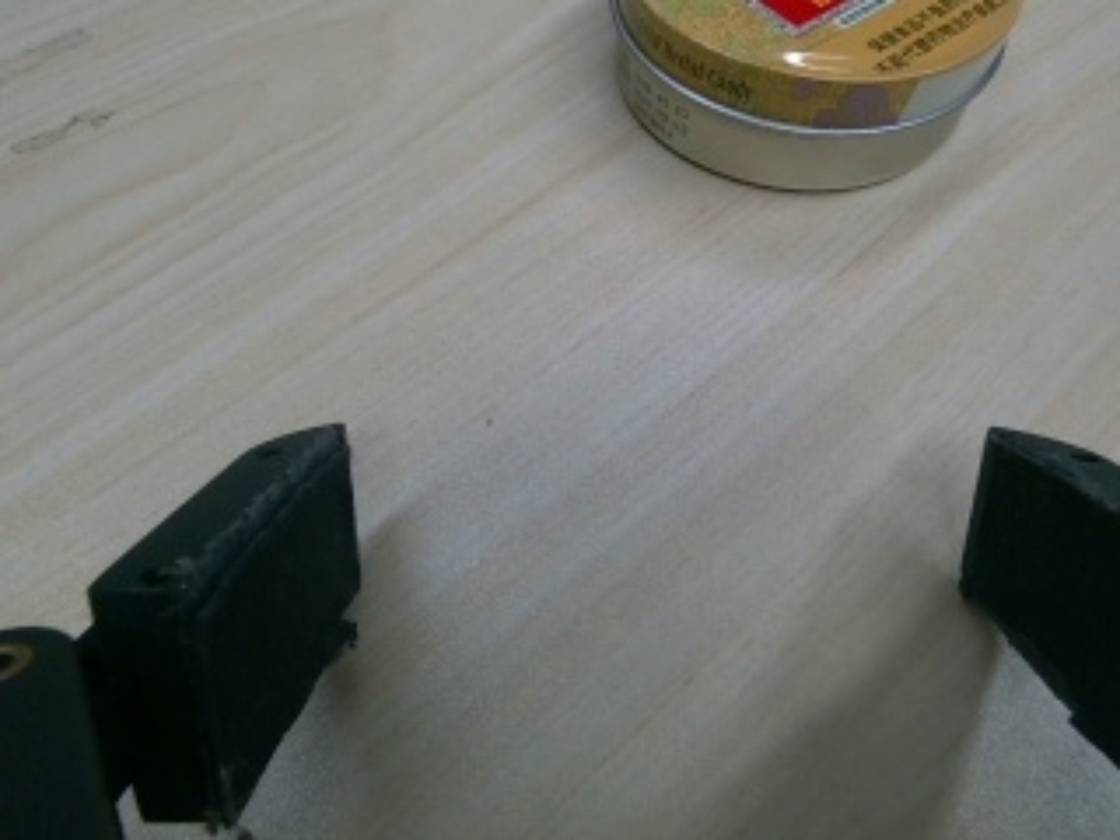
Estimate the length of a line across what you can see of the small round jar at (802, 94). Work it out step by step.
Real size ≈ 6.0 cm
Edges: (624, 94), (978, 94)
Apparent size = 978 - 624 = 354 px
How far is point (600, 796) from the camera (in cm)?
9.0
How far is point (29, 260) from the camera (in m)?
0.128
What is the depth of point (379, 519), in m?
0.107
